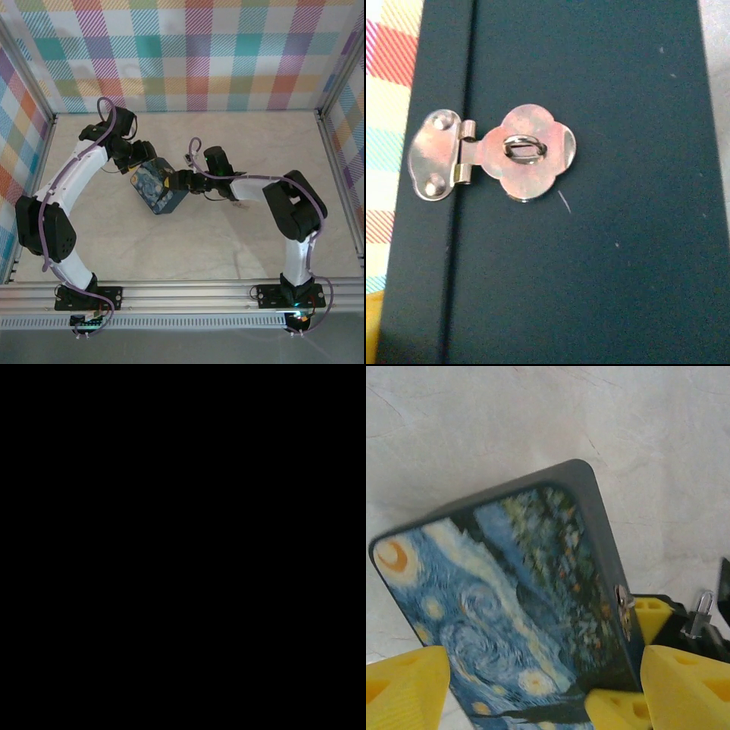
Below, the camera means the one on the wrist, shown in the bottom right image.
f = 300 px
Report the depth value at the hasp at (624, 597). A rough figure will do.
18 cm

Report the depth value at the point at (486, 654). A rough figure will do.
18 cm

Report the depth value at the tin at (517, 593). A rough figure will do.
15 cm

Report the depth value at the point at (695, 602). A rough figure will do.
38 cm

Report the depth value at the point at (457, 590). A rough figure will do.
16 cm

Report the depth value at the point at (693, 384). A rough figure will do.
32 cm

